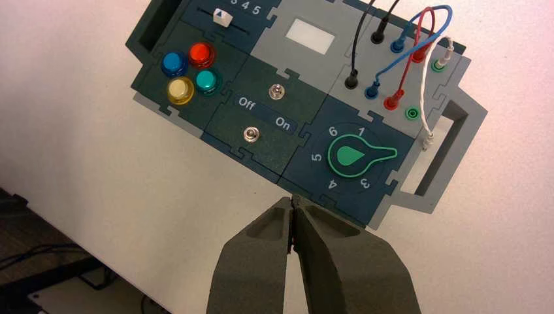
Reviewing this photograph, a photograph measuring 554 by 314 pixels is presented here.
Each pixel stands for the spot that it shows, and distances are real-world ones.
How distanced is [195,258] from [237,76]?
0.818 ft

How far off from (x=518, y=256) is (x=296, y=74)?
1.108 ft

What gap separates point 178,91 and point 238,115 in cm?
7.3

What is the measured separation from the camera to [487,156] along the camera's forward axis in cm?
34.4

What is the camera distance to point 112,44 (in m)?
0.44

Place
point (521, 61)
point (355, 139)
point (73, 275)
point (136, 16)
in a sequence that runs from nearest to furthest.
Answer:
point (355, 139) < point (521, 61) < point (136, 16) < point (73, 275)

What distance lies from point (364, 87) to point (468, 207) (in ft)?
0.68

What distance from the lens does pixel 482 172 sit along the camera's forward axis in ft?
1.12

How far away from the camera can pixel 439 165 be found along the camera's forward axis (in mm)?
272

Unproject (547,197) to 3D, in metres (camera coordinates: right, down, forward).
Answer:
(0.328, 0.047, 0.330)

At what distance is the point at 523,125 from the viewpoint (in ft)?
1.12

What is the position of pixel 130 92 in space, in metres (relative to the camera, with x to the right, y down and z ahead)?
(-0.217, -0.101, 0.423)

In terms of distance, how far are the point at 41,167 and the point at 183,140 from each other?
0.24 metres

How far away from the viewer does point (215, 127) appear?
1.003ft

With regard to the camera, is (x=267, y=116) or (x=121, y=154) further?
(x=121, y=154)

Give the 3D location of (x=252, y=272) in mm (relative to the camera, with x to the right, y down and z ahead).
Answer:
(-5, 29, 71)

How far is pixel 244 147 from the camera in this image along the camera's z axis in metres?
0.30

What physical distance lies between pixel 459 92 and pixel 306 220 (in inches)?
10.19

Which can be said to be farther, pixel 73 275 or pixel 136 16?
pixel 73 275

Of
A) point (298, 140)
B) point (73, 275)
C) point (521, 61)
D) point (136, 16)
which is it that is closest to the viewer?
point (298, 140)

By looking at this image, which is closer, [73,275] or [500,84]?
[500,84]

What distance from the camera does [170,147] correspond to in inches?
15.92

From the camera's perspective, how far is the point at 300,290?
35.7 cm
